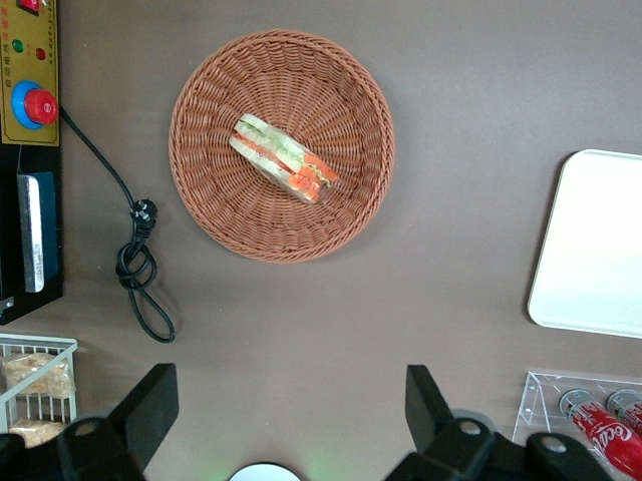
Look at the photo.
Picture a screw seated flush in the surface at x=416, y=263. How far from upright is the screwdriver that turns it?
0 deg
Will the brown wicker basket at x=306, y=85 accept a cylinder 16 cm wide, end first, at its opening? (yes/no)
Yes
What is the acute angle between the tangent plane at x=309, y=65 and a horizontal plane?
59 deg
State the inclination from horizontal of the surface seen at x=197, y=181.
58 deg
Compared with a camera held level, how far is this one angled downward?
78 deg
